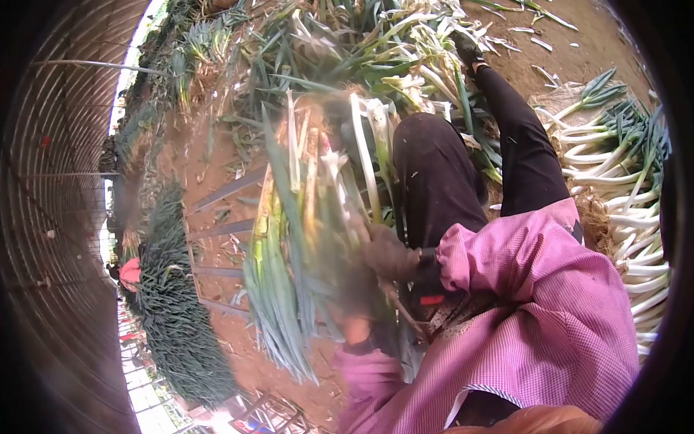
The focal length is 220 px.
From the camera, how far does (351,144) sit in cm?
51.1

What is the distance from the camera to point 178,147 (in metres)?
1.737

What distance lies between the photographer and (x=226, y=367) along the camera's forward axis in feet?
5.294

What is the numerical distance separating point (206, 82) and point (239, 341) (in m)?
2.124

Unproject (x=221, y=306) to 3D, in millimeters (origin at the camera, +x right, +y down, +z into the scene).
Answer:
(-551, 402, 828)

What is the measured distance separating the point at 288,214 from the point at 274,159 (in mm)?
146

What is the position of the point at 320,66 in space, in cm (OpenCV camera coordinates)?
(-11.4, -68.6, 84.9)

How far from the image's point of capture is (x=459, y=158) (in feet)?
1.121

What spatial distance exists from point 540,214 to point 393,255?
254mm

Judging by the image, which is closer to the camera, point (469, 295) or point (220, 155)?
point (469, 295)

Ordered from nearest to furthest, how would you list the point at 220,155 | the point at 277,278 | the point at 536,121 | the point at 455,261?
the point at 455,261 < the point at 536,121 < the point at 277,278 < the point at 220,155

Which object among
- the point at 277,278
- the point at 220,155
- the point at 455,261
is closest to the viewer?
the point at 455,261

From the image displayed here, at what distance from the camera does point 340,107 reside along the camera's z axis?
1.801 ft

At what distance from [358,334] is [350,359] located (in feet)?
0.177

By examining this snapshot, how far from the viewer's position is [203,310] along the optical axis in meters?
1.497

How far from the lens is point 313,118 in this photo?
1.785ft

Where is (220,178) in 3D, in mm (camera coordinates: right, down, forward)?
(-879, -266, 1367)

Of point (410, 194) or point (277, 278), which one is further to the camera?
point (277, 278)

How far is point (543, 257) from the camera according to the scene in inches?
7.90

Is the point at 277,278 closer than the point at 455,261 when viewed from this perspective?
No

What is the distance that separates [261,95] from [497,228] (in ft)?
3.852

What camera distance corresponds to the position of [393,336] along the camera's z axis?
430 millimetres

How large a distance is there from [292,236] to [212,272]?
1.972ft
